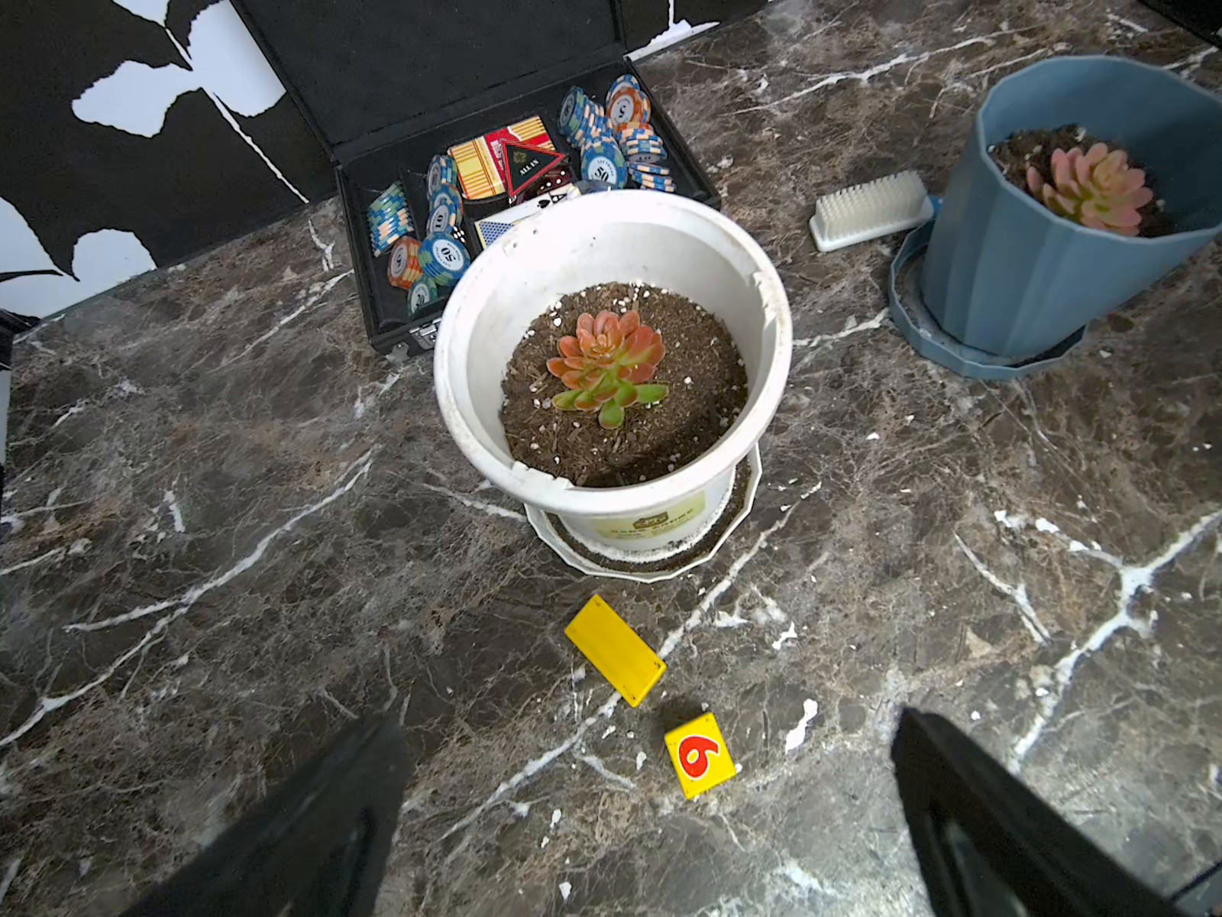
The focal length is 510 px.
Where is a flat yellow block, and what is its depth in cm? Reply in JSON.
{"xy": [615, 651], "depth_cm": 30.2}
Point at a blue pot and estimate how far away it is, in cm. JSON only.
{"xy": [1039, 261], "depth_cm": 27.6}
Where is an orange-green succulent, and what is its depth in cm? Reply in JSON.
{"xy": [608, 368], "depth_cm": 25.9}
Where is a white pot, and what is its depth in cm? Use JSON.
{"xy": [482, 334], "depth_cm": 26.0}
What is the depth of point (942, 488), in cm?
33.7
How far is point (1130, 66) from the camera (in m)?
0.293
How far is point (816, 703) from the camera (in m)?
0.296
